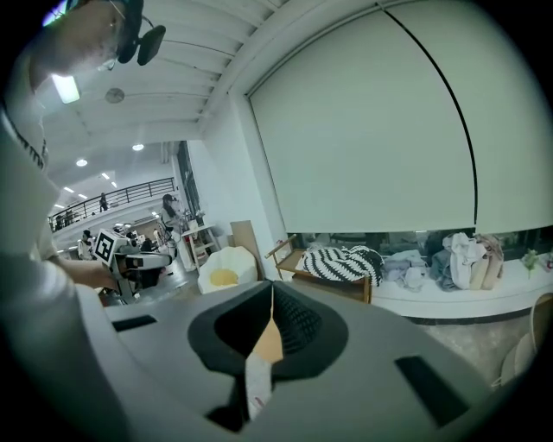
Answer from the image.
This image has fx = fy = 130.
**Say the depth of the surface at (265, 210).**
1.44 m.

**What's the depth to the surface at (314, 147)?**
1.04 m.

**Is the gap between the camera and the surface at (280, 133) smaller than 0.65 m? (Y/N)**
N.

**Estimate depth: the surface at (160, 290).**
1.75 m.

**What is the depth value of the surface at (180, 123)?**
1.72 m.

**How distant is the surface at (180, 123) from the surface at (280, 133)?**
1.99 m.

**Please identify which of the surface at (187, 159) and the surface at (314, 143) is nearest the camera.**
The surface at (314, 143).

